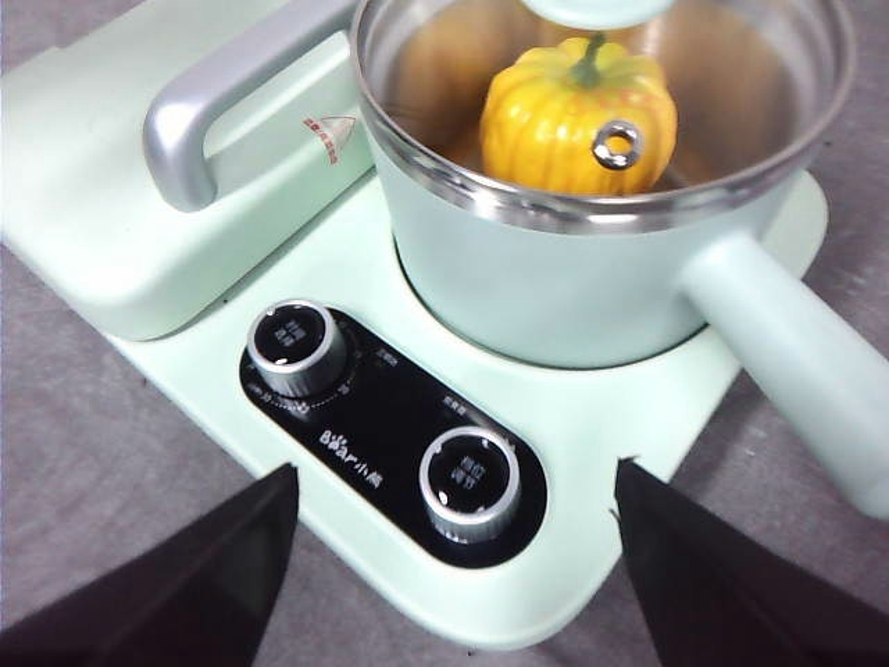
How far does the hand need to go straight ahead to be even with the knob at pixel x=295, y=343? ~4.3 inches
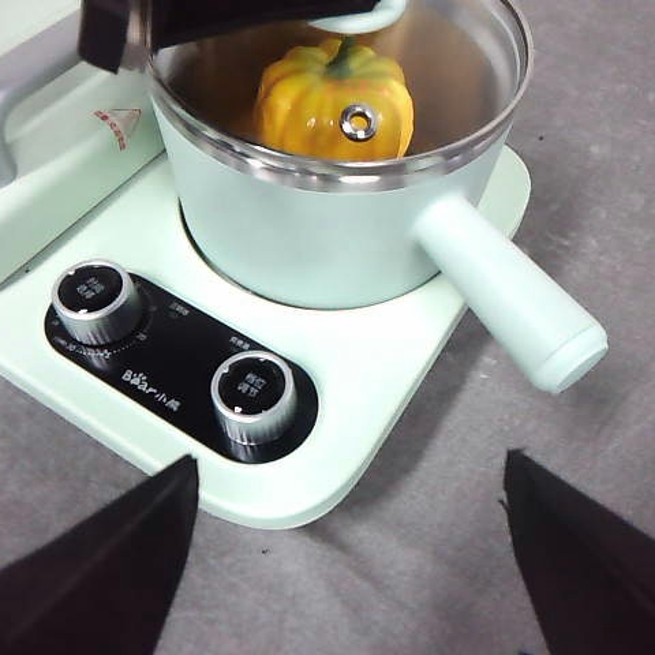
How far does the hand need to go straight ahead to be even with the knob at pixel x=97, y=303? ~5.6 inches
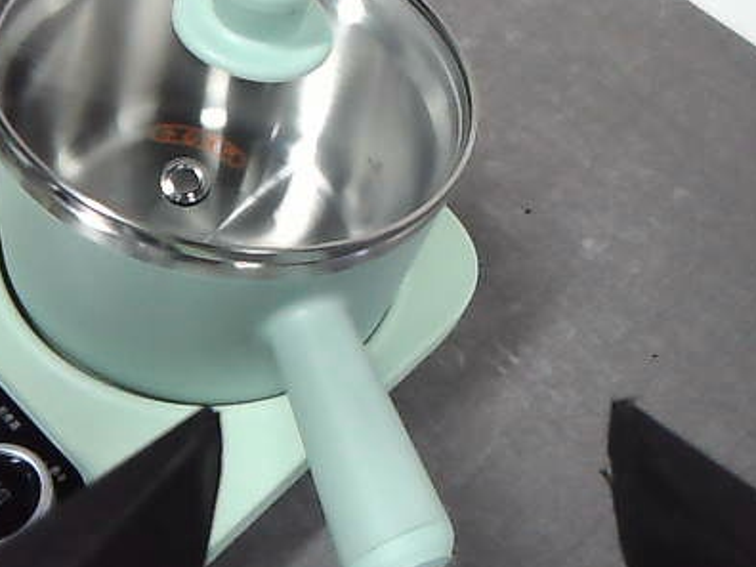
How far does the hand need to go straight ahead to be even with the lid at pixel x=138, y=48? ~7.8 inches
